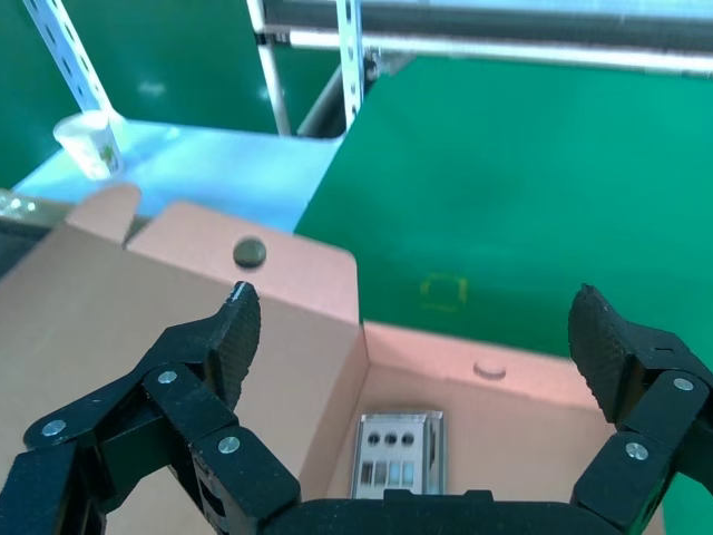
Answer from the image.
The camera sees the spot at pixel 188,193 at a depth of 69 centimeters.
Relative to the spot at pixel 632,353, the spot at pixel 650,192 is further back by 34 centimeters.
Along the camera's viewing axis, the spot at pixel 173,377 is 11 centimeters out.
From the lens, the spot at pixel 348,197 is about 48 centimeters away.
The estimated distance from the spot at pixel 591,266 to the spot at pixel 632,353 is 32 centimeters.
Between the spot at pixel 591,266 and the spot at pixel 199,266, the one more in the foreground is the spot at pixel 199,266.
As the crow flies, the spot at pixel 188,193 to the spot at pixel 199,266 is 39 centimeters.
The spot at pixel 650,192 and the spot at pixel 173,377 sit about 49 centimeters from each other.
